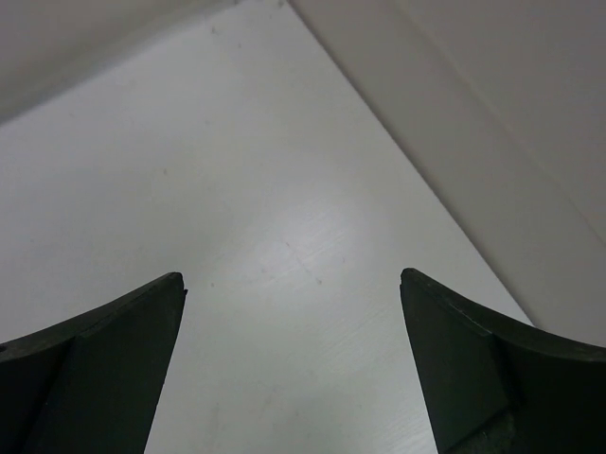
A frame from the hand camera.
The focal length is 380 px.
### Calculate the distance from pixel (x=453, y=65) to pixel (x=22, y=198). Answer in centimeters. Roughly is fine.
Best guess: 50 cm.

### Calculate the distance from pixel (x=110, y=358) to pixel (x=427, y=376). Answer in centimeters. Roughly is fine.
Best guess: 9 cm.

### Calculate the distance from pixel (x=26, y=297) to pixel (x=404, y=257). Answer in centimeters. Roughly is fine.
Best guess: 44 cm.

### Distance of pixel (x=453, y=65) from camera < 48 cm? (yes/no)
yes

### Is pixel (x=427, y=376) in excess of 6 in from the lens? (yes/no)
no

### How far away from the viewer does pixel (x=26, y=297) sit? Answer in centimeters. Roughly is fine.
43 cm or so.

